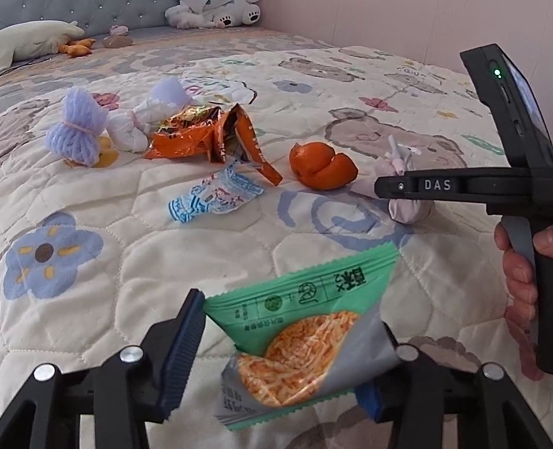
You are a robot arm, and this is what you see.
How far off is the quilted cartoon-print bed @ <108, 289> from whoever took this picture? 16 centimetres
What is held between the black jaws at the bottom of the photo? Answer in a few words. A snack packet
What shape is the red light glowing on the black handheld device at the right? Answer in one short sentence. The light glowing on that device is green, not red, and it looks like a small round dot.
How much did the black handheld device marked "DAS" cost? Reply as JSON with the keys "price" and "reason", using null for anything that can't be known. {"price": null, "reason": "The photo doesn't show what the device cost."}
